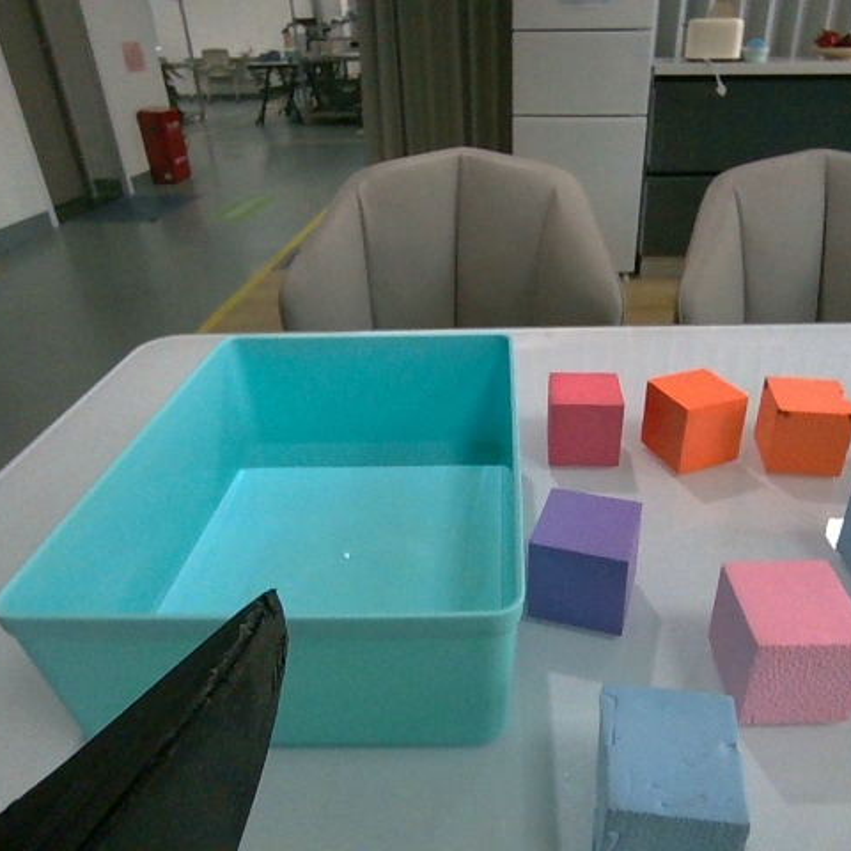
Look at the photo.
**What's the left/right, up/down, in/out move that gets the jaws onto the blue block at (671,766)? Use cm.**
Right: 6.5 cm / down: 18.9 cm / forward: 10.3 cm

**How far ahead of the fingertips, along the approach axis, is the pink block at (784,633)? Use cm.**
About 17.3 cm

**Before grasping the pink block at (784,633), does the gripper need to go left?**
No

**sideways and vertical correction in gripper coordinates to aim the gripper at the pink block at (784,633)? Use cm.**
Right: 13.5 cm / down: 18.7 cm

